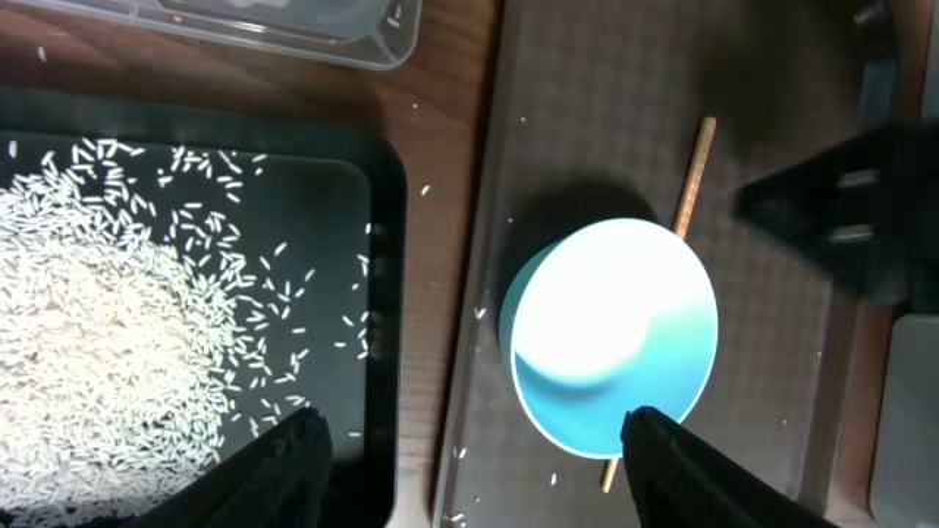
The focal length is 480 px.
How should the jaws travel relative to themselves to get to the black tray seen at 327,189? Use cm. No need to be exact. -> left by 7 centimeters / up by 0 centimeters / forward by 15 centimeters
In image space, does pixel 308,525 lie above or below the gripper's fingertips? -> below
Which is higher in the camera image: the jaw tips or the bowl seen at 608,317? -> the bowl seen at 608,317
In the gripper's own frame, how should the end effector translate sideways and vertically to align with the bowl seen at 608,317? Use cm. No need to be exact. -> right by 8 centimeters / down by 8 centimeters
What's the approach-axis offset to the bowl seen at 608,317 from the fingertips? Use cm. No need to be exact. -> 17 centimeters
